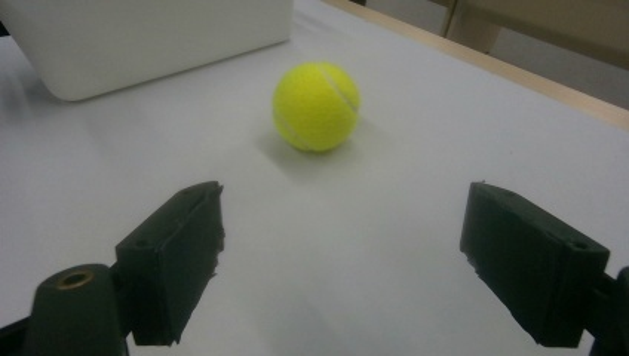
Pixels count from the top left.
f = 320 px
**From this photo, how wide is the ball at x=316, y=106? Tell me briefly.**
My estimate is 0.062 metres.

